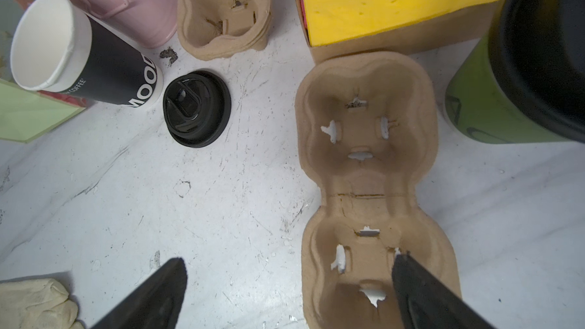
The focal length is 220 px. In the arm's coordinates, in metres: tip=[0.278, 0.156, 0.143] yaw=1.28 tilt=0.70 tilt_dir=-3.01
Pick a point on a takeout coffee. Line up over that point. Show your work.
Takeout coffee: pixel (487, 104)
Where the gripper would land: (321, 226)
Gap right in the image ~ 0.103 m
Gap up in the image ~ 0.073 m
Image right, in the arm's axes = (cos(yaw), sin(yaw)) = (cos(1.28), sin(1.28)) = (0.287, 0.958)
Image up, in the arm's axes = (-sin(yaw), cos(yaw)) = (-0.958, 0.287)
Move = gap right * image right + gap up * image up = 0.103 * (0.287, 0.958) + 0.073 * (-0.958, 0.287) = (-0.040, 0.120) m
Goal = tip + move = (0.278, 0.156) + (-0.040, 0.120) = (0.238, 0.276) m
Length of the move = sqrt((-0.040)**2 + 0.120**2) = 0.126 m
Lined up already (within 0.02 m)? 0.126 >= 0.02, so no
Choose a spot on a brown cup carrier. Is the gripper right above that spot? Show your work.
Brown cup carrier: pixel (368, 172)
Where the gripper would land: (321, 226)
Gap right in the image ~ 0.039 m
Gap up in the image ~ 0.039 m
Image right, in the arm's axes = (cos(yaw), sin(yaw)) = (cos(1.28), sin(1.28)) = (0.287, 0.958)
Image up, in the arm's axes = (-sin(yaw), cos(yaw)) = (-0.958, 0.287)
Move = gap right * image right + gap up * image up = 0.039 * (0.287, 0.958) + 0.039 * (-0.958, 0.287) = (-0.026, 0.049) m
Goal = tip + move = (0.278, 0.156) + (-0.026, 0.049) = (0.252, 0.205) m
Length of the move = sqrt((-0.026)**2 + 0.049**2) = 0.055 m
Lined up (within 0.02 m)? 0.055 >= 0.02, so no
